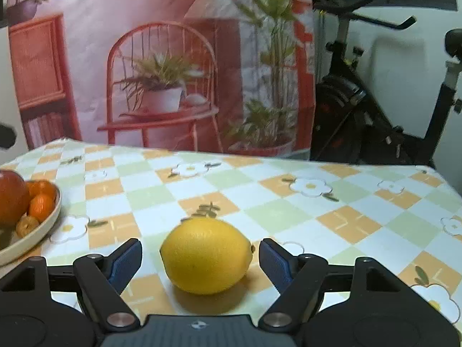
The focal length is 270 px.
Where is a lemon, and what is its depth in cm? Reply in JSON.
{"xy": [205, 255], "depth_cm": 16.2}
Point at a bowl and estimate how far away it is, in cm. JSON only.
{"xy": [13, 247], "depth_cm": 20.3}
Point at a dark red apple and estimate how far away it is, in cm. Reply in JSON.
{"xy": [3, 195], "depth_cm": 22.0}
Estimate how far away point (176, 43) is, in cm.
86.1
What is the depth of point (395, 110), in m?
1.032
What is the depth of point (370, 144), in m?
1.013
